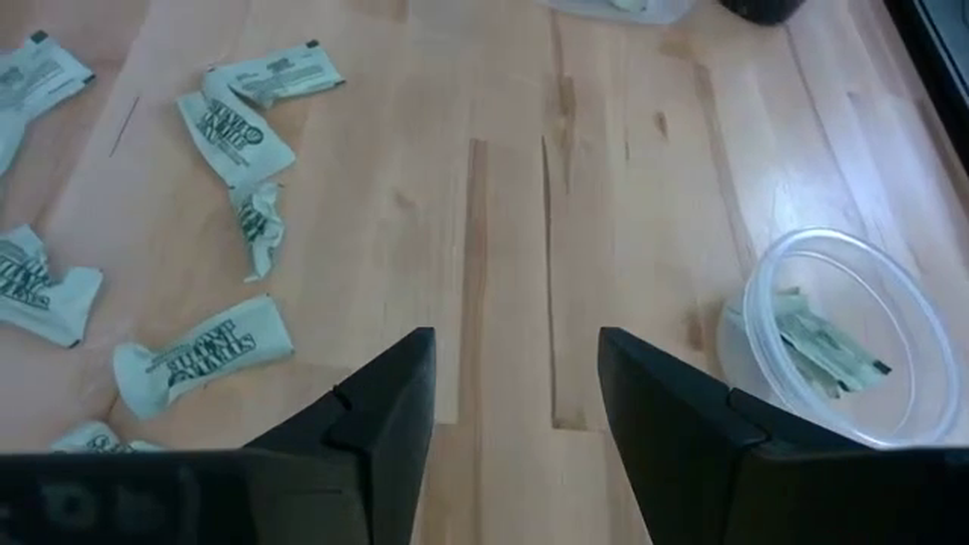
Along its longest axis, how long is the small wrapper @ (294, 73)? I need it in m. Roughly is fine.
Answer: I'd say 0.05 metres.
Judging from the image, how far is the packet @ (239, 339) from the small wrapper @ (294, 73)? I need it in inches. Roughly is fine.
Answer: Looks like 6 inches.
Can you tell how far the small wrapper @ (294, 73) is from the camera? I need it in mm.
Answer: About 263 millimetres from the camera.
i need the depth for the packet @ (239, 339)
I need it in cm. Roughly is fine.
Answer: Roughly 20 centimetres from the viewpoint.
